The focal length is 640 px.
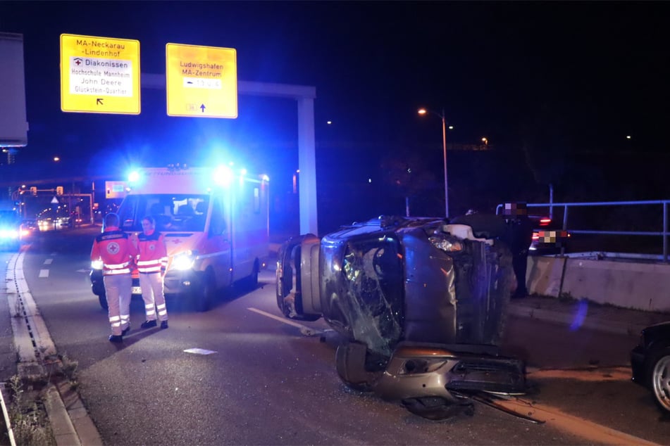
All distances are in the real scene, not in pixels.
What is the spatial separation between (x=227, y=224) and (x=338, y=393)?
21.9 feet

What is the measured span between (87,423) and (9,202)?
46932mm

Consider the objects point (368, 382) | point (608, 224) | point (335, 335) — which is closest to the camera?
point (368, 382)

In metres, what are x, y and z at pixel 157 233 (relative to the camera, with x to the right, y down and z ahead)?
(-2.85, 0.18, 10.22)

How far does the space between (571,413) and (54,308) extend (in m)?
10.2

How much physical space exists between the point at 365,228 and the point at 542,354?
2887mm

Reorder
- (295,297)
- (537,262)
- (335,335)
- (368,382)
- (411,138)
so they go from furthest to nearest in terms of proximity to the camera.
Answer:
1. (411,138)
2. (537,262)
3. (335,335)
4. (295,297)
5. (368,382)

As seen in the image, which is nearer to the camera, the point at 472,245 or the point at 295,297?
the point at 472,245

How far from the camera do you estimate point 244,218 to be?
13789mm

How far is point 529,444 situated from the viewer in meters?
5.15

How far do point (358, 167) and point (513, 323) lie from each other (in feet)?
181

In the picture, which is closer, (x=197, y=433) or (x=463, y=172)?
(x=197, y=433)

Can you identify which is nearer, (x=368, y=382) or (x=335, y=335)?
(x=368, y=382)

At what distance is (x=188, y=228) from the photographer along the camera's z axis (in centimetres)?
1202

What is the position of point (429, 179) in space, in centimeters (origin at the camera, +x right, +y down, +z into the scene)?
(663, -304, 4469)

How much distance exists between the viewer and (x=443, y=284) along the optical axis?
6012 millimetres

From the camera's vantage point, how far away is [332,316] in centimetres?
705

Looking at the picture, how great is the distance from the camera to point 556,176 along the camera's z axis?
127 ft

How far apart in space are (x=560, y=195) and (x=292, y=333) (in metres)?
29.9

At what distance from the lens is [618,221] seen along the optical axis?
960 inches

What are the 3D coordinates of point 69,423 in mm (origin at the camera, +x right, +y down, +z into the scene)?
(-2364, 1790, 5660)

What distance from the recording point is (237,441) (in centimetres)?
532

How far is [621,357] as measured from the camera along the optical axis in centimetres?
797
